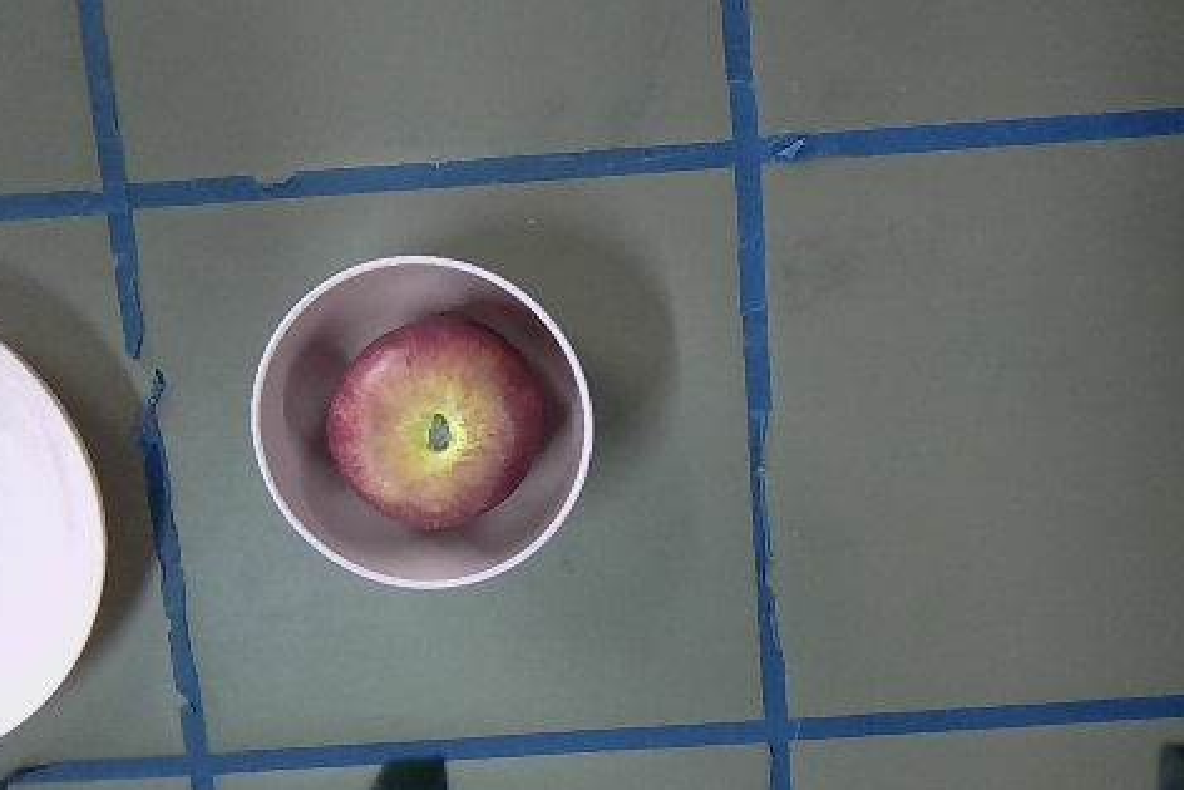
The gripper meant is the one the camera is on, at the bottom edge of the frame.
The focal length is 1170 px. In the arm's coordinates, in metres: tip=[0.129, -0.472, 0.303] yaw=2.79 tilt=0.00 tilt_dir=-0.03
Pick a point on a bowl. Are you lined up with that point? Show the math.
Bowl: at (380, 294)
Going straight down, the gripper lands at: (748, 425)
Offset right in the picture: about -0.135 m
Offset up in the picture: about 0.057 m
Picture right, in the arm's axes = (cos(yaw), sin(yaw)) = (cos(2.79), sin(2.79)) = (-0.939, 0.344)
Picture up, in the arm's axes = (-sin(yaw), cos(yaw)) = (-0.344, -0.939)
Move = offset right * picture right + offset up * picture up = -0.135 * (-0.939, 0.344) + 0.057 * (-0.344, -0.939) = (0.107, -0.100) m
Goal = tip + move = (0.129, -0.472) + (0.107, -0.100) = (0.236, -0.572) m
Distance to move = sqrt(0.107^2 + (-0.100)^2) = 0.146 m
Lined up (within 0.02 m)? 0.146 >= 0.02, so no
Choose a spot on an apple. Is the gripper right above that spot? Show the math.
Apple: at (435, 417)
Going straight down, the gripper lands at: (748, 425)
Offset right in the picture: about -0.107 m
Offset up in the picture: about 0.017 m
Picture right, in the arm's axes = (cos(yaw), sin(yaw)) = (cos(2.79), sin(2.79)) = (-0.939, 0.344)
Picture up, in the arm's axes = (-sin(yaw), cos(yaw)) = (-0.344, -0.939)
Move = offset right * picture right + offset up * picture up = -0.107 * (-0.939, 0.344) + 0.017 * (-0.344, -0.939) = (0.095, -0.053) m
Goal = tip + move = (0.129, -0.472) + (0.095, -0.053) = (0.224, -0.525) m
Distance to move = sqrt(0.095^2 + (-0.053)^2) = 0.109 m
Lined up (within 0.02 m)? 0.109 >= 0.02, so no
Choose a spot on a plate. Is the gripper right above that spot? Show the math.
Plate: at (6, 545)
Going straight down, the gripper lands at: (748, 425)
Offset right in the picture: about -0.300 m
Offset up in the picture: about -0.041 m
Picture right, in the arm's axes = (cos(yaw), sin(yaw)) = (cos(2.79), sin(2.79)) = (-0.939, 0.344)
Picture up, in the arm's axes = (-sin(yaw), cos(yaw)) = (-0.344, -0.939)
Move = offset right * picture right + offset up * picture up = -0.300 * (-0.939, 0.344) + (-0.041) * (-0.344, -0.939) = (0.296, -0.065) m
Goal = tip + move = (0.129, -0.472) + (0.296, -0.065) = (0.425, -0.537) m
Distance to move = sqrt(0.296^2 + (-0.065)^2) = 0.303 m
Lined up (within 0.02 m)? 0.303 >= 0.02, so no
